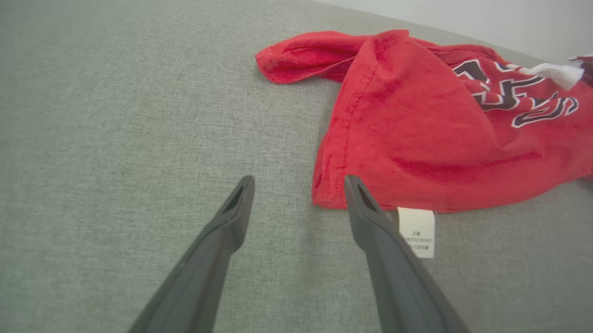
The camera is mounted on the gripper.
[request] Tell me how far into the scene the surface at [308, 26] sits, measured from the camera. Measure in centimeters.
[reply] about 26.0 cm
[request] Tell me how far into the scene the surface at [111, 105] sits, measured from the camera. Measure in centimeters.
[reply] about 15.6 cm
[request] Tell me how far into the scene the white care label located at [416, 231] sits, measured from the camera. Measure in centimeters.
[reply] about 15.0 cm
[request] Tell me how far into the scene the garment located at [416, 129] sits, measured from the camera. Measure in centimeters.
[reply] about 16.8 cm
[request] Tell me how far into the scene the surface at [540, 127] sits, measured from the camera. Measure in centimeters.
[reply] about 20.1 cm
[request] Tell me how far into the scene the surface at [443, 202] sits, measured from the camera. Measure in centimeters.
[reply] about 15.9 cm
